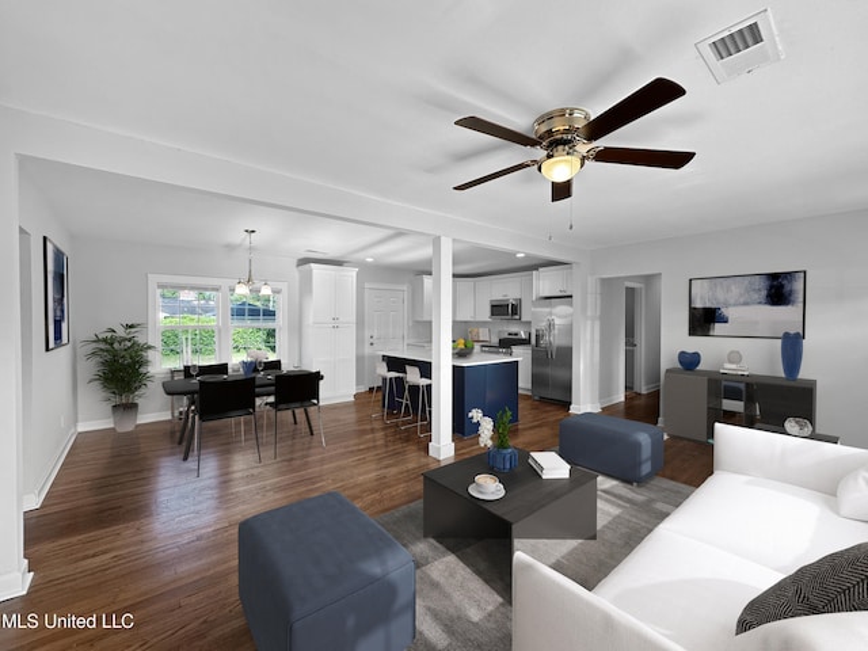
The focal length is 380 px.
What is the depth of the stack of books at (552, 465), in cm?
240.8
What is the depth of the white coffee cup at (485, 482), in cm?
217.6
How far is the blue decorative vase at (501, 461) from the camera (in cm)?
249.0
